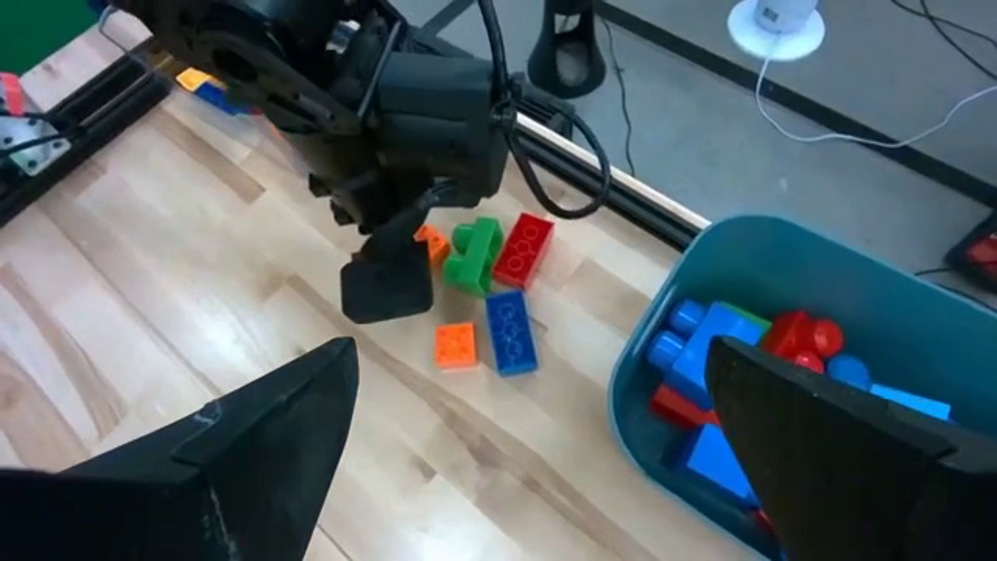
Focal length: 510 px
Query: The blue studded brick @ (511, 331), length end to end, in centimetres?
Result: 6.9 centimetres
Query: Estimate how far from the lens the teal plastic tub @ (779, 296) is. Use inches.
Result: 14.5 inches
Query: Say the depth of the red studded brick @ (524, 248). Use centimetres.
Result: 44.5 centimetres
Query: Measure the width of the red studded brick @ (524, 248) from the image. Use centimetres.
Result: 3.5 centimetres
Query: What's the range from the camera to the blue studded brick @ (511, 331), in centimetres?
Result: 41.2 centimetres
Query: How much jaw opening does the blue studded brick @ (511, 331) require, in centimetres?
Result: 3.4 centimetres
